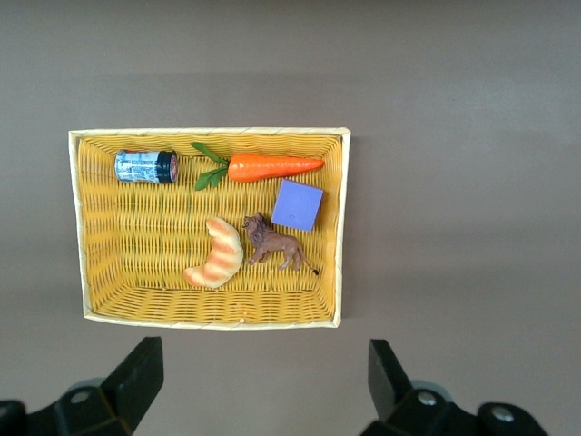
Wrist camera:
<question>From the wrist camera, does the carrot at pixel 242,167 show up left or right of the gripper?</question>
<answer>Left, I think.</answer>
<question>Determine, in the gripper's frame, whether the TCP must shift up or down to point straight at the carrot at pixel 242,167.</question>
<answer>To aim directly at the carrot at pixel 242,167, the end effector must shift, in its own frame, up.</answer>
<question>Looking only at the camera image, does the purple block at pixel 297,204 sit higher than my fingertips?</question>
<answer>Yes.</answer>
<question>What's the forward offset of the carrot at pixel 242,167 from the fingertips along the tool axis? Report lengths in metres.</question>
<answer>0.364 m more.</answer>
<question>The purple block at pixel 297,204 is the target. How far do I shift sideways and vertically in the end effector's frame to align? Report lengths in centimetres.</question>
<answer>Shift 2.0 cm to the right and 4.1 cm up.</answer>
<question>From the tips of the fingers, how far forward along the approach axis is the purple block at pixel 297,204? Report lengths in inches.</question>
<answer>Something like 13.3 in.</answer>
